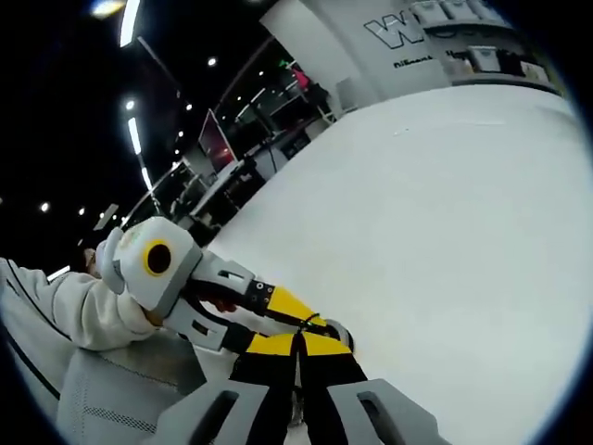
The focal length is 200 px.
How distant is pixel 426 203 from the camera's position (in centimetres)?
19.6

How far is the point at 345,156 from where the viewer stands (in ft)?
1.56

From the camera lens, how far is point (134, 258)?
0.11 metres

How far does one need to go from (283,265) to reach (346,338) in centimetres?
16.5

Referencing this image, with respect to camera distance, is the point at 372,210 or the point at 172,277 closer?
the point at 172,277

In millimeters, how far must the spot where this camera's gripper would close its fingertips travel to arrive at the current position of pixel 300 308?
21

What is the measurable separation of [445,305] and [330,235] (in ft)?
0.58

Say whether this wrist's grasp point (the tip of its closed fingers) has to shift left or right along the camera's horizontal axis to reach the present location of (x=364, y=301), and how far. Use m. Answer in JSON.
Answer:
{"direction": "right", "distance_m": 0.055}

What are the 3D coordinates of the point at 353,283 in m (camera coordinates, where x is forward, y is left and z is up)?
(0.187, -0.054, -0.046)

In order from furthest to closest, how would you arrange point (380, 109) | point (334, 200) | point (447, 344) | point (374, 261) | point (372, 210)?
point (380, 109), point (334, 200), point (372, 210), point (374, 261), point (447, 344)

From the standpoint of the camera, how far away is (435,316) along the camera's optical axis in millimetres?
112

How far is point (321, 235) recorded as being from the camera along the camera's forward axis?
0.922 ft

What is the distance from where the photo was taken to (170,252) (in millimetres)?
129

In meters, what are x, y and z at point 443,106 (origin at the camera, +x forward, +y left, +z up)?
(0.375, -0.441, 0.400)

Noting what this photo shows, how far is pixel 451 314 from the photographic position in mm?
104

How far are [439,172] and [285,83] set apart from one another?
11.115 feet

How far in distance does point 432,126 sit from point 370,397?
0.50 metres

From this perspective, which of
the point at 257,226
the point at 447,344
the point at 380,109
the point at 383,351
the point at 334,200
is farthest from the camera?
the point at 380,109

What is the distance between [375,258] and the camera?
19.2 cm

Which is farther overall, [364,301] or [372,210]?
[372,210]

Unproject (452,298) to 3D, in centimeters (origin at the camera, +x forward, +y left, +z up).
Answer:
(11.1, -11.7, -4.7)

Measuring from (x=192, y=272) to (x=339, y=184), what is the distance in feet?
0.99

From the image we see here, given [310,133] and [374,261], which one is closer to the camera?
[374,261]

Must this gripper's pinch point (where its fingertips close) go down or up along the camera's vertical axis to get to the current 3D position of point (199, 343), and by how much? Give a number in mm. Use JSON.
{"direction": "down", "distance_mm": 21}

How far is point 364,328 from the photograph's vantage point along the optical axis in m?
0.14

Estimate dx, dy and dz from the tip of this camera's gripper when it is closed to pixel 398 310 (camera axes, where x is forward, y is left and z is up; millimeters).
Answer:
(11, -77, 2)

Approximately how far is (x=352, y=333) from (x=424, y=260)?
9.1 cm
